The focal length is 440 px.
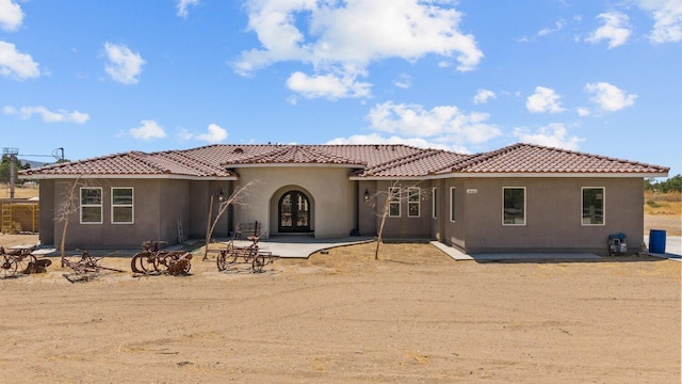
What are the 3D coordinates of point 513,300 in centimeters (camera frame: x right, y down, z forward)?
(376, 236, 966)

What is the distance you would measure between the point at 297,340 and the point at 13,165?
40.1 metres

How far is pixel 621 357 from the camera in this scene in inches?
251

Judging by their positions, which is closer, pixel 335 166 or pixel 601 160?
pixel 601 160

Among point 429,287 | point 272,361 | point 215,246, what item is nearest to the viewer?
point 272,361

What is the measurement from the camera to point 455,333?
24.7 feet

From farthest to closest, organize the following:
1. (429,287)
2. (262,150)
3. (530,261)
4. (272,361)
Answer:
(262,150) > (530,261) > (429,287) > (272,361)

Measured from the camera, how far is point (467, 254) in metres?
15.5

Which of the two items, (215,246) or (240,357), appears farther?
(215,246)

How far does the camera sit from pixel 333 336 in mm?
7344

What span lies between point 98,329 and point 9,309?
272 centimetres

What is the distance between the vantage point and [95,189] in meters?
16.7

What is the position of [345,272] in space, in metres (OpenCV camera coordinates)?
(0.14, 2.35, 12.95)

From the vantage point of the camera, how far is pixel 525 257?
49.1 ft

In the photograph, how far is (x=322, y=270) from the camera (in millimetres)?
13273

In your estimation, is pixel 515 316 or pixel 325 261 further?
pixel 325 261

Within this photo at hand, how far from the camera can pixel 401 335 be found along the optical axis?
741 centimetres

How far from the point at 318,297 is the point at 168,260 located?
20.0 feet

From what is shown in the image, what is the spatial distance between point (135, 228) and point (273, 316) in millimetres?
10497

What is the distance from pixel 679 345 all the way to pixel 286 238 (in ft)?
49.4

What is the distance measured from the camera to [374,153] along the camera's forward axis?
88.1 ft

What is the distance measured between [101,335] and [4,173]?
267 ft

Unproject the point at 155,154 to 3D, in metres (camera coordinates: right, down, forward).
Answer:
(-9.41, -1.91, 22.38)
